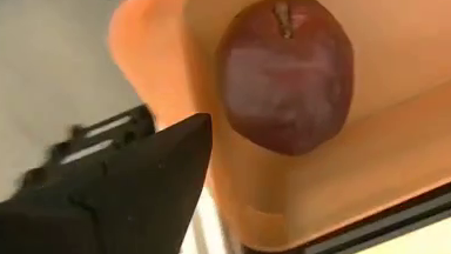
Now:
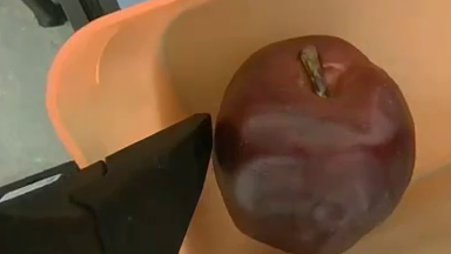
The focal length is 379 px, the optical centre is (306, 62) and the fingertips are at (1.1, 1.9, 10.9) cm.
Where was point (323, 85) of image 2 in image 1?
[289, 30]
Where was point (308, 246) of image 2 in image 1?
[285, 144]
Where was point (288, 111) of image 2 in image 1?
[263, 48]
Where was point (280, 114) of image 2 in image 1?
[257, 50]
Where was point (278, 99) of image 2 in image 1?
[256, 41]
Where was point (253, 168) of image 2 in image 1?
[238, 86]
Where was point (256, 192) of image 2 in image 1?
[242, 103]
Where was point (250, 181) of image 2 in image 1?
[237, 95]
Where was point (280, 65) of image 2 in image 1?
[259, 17]
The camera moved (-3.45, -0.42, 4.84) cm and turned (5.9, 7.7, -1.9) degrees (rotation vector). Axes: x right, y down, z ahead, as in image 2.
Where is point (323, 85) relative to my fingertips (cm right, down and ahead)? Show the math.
Match in image 1: (289, 30)
Lens distortion: small
Corrected for the turn = (289, 30) rotated by (-5.9, -7.7, 1.9) degrees = (238, 68)
Shift in x = 238 - 323 = -85 px
Pixels from centre = 238 - 306 = -68 px
Depth = (focal length * move right - pixels from centre * move ahead) / shift = (379 * (-3.45) - (-68) * 4.84) / (-85) = (-1307.55 - (-329.12)) / (-85) = -978.43 / (-85) = 11.5 cm
Right of the camera = (x - centre x) * depth / focal length = (323 - 306) * 11.5 / 379 = 0.5 cm
Down from the camera = (y - centre y) * depth / focal length = (85 - 62) * 11.5 / 379 = 0.7 cm
From the fingertips = (right, down, depth) - fingertips = (0.5, 0.7, 11.5) - (1.1, 1.9, 10.9) = (-0.6, -1.2, 0.6) cm
Between the fingers? maybe
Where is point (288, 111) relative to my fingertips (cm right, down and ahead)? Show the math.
Match in image 1: (263, 48)
Lens distortion: small
Corrected for the turn = (263, 48) rotated by (-5.9, -7.7, 1.9) degrees = (210, 85)
Shift in x = 210 - 288 = -78 px
Pixels from centre = 210 - 306 = -96 px
Depth = (focal length * move right - pixels from centre * move ahead) / shift = (379 * (-3.45) - (-96) * 4.84) / (-78) = (-1307.55 - (-464.64)) / (-78) = -842.91 / (-78) = 10.8 cm
Right of the camera = (x - centre x) * depth / focal length = (288 - 306) * 10.8 / 379 = -0.5 cm
Down from the camera = (y - centre y) * depth / focal length = (111 - 62) * 10.8 / 379 = 1.4 cm
From the fingertips = (right, down, depth) - fingertips = (-0.5, 1.4, 10.8) - (1.1, 1.9, 10.9) = (-1.6, -0.5, -0.1) cm
Between the fingers? yes
